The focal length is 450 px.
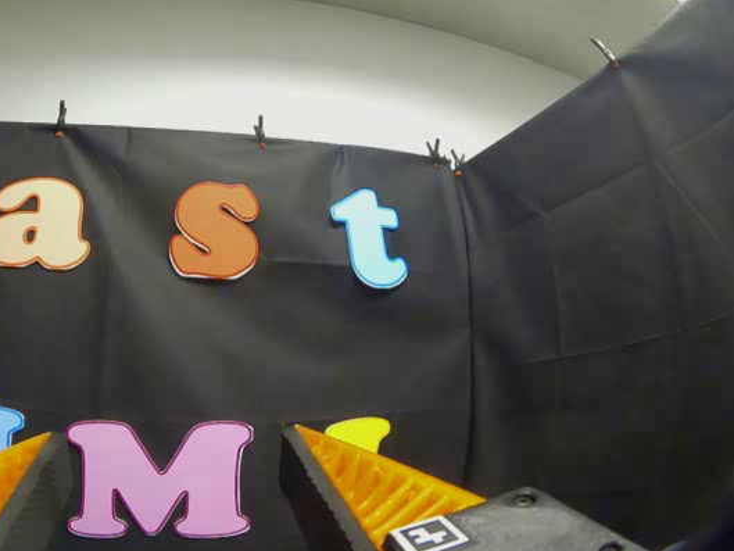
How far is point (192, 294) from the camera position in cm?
75.4

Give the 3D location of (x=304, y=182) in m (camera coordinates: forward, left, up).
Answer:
(0.934, 0.129, 0.226)

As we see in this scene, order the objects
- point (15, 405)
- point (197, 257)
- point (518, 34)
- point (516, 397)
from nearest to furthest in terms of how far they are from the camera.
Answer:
point (15, 405), point (197, 257), point (516, 397), point (518, 34)

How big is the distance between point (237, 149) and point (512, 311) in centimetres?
76.6

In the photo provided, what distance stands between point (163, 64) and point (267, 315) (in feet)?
3.05

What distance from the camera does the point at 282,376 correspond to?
79.9 cm

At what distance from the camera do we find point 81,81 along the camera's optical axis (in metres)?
0.95

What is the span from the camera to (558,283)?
1.00 meters

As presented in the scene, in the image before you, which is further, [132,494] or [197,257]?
[197,257]

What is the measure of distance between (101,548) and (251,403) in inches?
16.82

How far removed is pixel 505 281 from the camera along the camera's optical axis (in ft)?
3.54

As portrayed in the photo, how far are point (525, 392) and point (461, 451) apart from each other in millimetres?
204

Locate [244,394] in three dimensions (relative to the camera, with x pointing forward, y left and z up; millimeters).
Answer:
(754, 201, -246)

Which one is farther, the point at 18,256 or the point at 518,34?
the point at 518,34

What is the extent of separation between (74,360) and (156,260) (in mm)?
256

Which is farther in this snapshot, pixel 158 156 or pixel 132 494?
pixel 158 156

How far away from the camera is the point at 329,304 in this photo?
2.903 ft

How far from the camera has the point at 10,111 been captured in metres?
0.82

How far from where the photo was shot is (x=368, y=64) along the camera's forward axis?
4.795ft

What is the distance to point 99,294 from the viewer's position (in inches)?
26.18

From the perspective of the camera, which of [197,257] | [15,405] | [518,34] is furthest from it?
[518,34]

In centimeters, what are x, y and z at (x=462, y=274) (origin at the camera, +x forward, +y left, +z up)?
(108.9, -24.1, -0.1)

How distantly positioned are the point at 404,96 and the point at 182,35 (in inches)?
31.41
